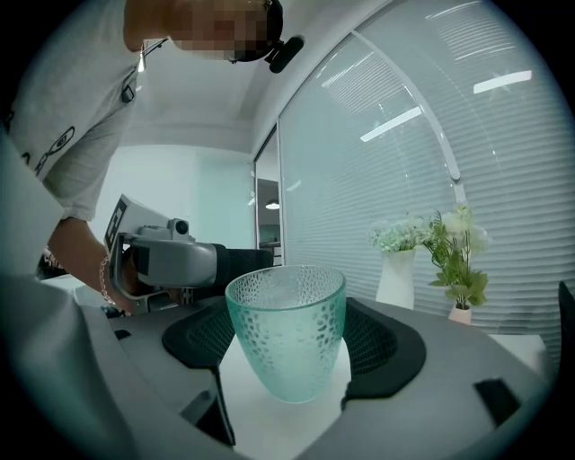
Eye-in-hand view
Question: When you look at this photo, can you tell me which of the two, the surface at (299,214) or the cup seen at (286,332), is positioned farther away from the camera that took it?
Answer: the surface at (299,214)

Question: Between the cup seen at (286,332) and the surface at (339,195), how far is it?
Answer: 717mm

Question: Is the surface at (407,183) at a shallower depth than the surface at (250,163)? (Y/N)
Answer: Y

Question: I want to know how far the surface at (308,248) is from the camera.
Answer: 905mm

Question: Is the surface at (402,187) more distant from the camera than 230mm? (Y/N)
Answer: Y

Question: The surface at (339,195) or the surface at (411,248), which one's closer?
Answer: the surface at (411,248)

